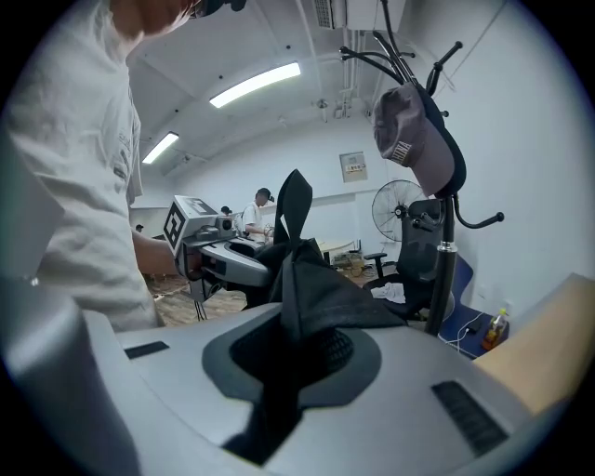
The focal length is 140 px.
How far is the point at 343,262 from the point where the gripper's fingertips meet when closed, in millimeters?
2626

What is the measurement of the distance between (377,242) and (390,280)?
1607mm

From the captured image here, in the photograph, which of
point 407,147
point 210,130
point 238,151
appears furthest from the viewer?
point 238,151

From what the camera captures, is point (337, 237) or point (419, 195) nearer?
point (419, 195)

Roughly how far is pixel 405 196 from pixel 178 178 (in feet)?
18.321

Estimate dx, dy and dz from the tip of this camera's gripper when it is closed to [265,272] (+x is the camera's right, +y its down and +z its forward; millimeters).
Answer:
(-29, -13, 42)

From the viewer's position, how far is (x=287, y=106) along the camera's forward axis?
2.043 meters

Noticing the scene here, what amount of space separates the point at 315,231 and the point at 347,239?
653 millimetres

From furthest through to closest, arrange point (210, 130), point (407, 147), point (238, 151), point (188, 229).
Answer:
point (238, 151), point (210, 130), point (407, 147), point (188, 229)

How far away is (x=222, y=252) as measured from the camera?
16.1 cm

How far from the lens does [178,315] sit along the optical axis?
166.3 cm

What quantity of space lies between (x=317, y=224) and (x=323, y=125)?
2.064m

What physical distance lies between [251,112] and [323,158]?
168.0cm

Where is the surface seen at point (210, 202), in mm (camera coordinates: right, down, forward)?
(-2248, -875, 3204)

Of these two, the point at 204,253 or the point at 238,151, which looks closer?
the point at 204,253

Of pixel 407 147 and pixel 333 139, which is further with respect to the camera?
pixel 333 139

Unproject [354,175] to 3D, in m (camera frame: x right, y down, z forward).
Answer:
(1.078, -1.178, 2.477)

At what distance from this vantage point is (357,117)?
7.341 ft

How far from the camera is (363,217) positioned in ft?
8.404

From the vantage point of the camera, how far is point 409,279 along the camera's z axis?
3.429ft

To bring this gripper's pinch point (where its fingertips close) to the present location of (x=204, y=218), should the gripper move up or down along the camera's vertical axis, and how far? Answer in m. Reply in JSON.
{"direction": "up", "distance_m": 0.078}

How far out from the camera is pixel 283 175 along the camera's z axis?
9.053ft

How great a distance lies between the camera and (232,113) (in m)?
2.019

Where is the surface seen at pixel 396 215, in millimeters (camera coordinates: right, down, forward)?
(1250, -271, 1577)

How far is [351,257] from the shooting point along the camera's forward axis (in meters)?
2.537

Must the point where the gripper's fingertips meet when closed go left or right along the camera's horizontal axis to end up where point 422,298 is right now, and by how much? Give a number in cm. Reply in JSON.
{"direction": "right", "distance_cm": 87.6}

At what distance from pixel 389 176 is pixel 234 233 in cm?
294.2
